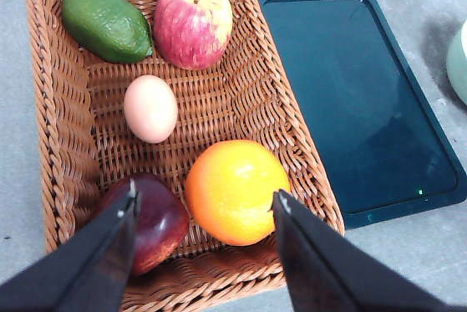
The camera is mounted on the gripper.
**Should a planner that only sees the right half of the picture be able to grasp the dark red apple seen at 163,216?**
no

**A vertical line sweeps across the photo from right to left. Which does it reach last, the large orange seen at 234,178 or the dark red apple seen at 163,216?**
the dark red apple

**Of two statements, 'the egg seen at 150,104 is left of the centre' and 'the egg seen at 150,104 is right of the centre', which is true, the first or the second?**
the first

